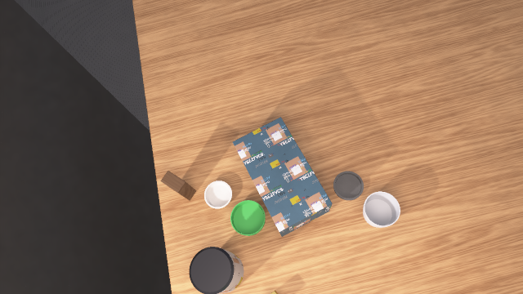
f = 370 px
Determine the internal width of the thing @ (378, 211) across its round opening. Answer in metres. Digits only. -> 0.060
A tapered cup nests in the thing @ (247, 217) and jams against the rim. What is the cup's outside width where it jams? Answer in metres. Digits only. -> 0.063
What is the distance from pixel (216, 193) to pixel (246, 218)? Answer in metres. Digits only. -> 0.080
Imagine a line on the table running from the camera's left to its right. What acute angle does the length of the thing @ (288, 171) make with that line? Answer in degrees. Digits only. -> 63
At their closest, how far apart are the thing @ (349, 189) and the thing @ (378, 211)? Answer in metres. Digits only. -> 0.016
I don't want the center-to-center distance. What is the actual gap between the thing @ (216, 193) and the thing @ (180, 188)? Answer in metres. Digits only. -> 0.022
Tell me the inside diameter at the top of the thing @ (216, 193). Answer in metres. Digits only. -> 0.051
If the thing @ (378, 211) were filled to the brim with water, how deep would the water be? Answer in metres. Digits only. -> 0.040
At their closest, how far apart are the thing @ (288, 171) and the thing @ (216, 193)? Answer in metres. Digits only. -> 0.045
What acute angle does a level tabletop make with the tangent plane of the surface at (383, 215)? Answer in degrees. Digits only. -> 0
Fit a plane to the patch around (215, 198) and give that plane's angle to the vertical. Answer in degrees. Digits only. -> 89
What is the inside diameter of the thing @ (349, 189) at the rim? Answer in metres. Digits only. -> 0.050
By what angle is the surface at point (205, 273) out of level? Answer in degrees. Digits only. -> 0
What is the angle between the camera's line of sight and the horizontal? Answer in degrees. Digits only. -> 69
